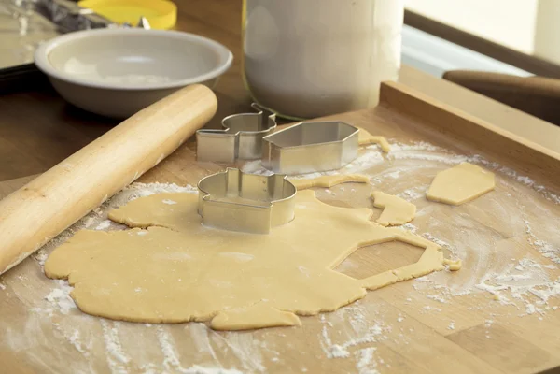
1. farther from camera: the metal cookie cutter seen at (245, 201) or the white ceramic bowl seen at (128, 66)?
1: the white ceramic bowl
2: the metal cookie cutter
1
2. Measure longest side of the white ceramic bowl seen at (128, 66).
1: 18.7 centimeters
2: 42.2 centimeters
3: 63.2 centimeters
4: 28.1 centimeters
1
